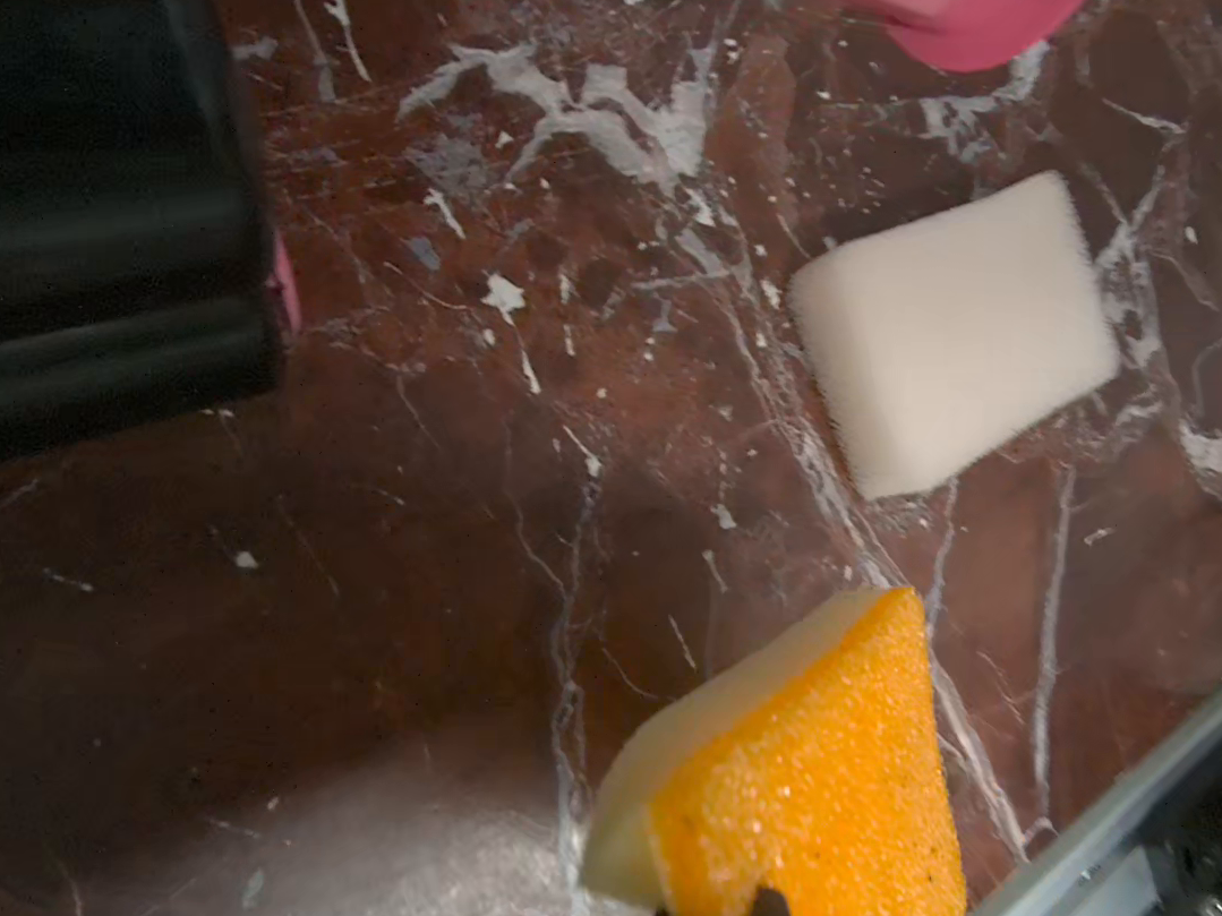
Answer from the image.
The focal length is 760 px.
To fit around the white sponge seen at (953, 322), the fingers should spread 69 mm.
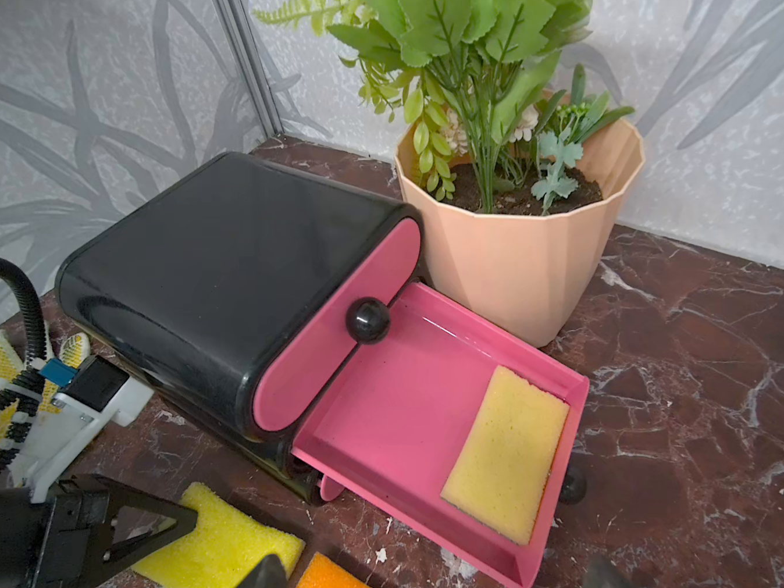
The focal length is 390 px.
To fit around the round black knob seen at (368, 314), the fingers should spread 28 mm.
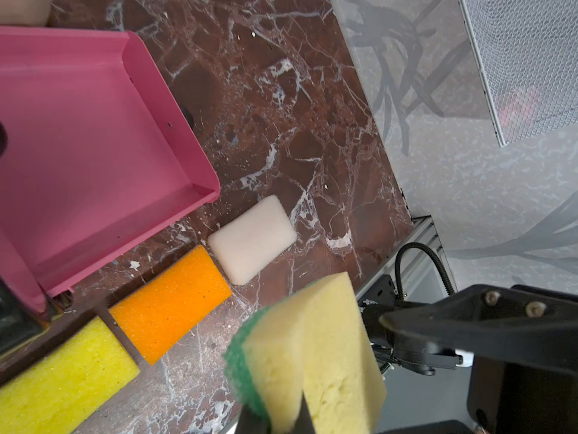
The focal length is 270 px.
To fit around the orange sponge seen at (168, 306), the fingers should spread 67 mm.
